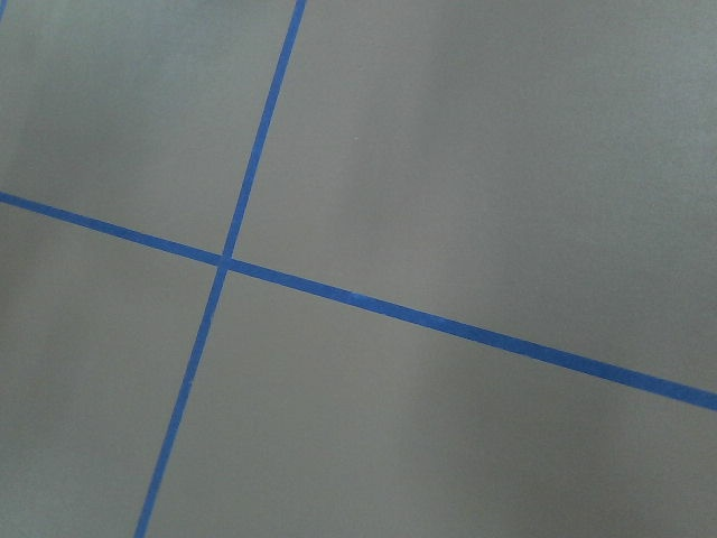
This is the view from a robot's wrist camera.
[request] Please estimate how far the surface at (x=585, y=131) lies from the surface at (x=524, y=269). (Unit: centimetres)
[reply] 10.4
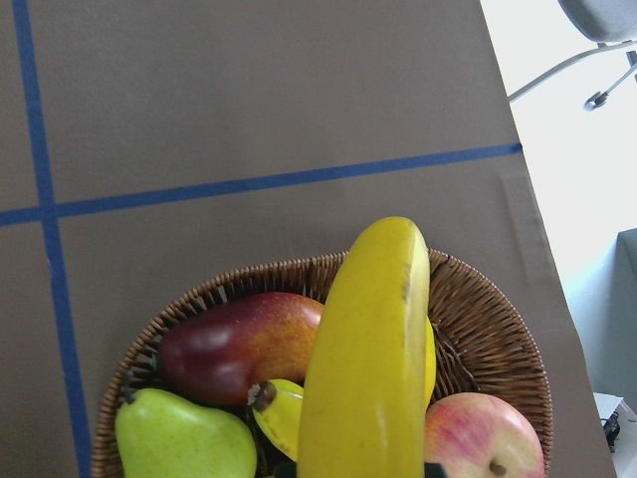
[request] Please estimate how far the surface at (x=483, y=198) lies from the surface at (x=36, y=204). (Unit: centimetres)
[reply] 37.6
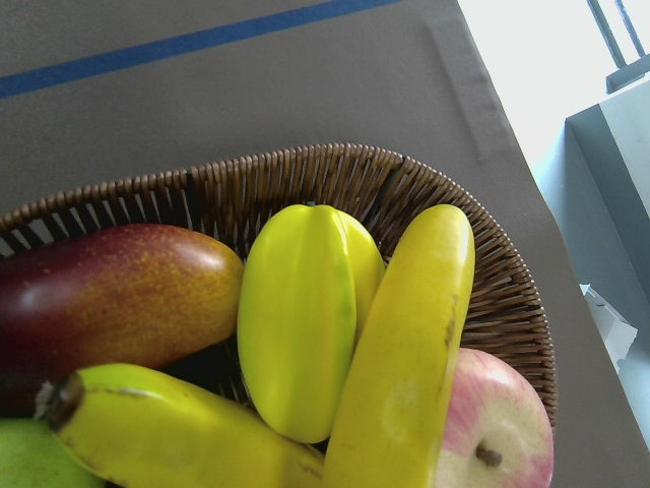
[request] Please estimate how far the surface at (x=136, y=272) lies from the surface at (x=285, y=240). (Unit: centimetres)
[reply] 5.4
